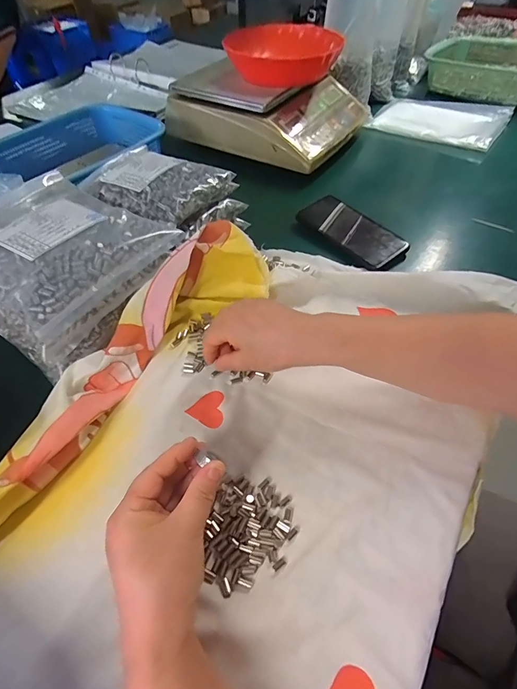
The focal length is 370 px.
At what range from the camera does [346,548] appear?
29.1 cm

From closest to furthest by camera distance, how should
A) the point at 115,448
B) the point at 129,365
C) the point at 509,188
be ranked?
1. the point at 115,448
2. the point at 129,365
3. the point at 509,188

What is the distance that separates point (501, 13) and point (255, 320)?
59.47 inches

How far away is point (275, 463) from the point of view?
338mm

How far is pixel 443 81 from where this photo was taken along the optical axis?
2.856 feet

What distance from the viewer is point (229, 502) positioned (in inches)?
12.47

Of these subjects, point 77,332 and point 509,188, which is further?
point 509,188

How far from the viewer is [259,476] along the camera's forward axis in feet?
1.085

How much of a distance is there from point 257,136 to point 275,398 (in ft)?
1.600

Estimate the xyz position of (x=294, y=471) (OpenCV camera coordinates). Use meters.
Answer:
(0.032, 0.114, 0.334)

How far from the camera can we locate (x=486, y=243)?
1.788ft

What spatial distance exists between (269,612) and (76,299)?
1.021 feet

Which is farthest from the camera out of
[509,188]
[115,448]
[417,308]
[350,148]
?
[350,148]

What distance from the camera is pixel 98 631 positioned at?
0.871 ft

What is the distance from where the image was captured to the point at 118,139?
74.9 centimetres

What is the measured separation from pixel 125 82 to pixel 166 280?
810 mm

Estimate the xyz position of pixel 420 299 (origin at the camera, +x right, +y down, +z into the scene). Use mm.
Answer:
(196, -54, 449)

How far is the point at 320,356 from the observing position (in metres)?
0.325

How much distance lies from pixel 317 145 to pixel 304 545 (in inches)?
24.57

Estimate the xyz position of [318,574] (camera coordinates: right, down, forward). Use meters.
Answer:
(0.045, 0.175, 0.282)

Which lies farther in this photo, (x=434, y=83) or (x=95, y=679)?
(x=434, y=83)

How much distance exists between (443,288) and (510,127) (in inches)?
22.42

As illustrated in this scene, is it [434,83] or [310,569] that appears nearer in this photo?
[310,569]
